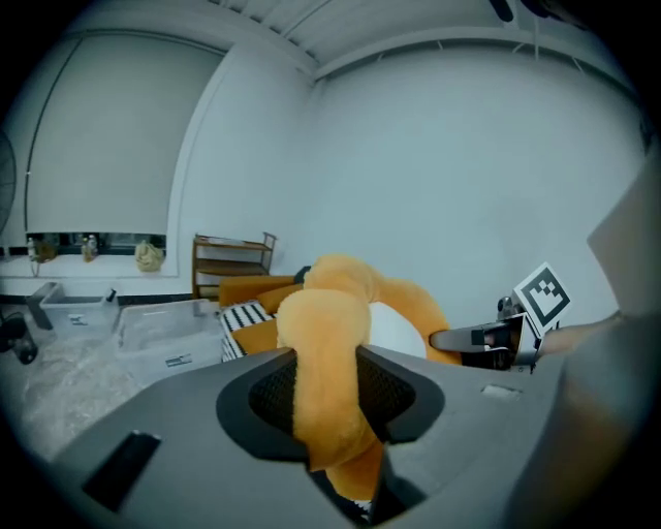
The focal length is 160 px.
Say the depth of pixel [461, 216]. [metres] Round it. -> About 0.62 metres.
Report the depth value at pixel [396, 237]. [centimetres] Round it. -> Around 85 centimetres.
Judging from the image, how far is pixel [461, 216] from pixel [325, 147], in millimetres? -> Looks like 1233 millimetres.
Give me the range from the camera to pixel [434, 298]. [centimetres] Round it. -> Somewhere near 71 centimetres.
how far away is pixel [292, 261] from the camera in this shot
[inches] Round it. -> Approximately 58 inches.
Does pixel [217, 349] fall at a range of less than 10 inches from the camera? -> No
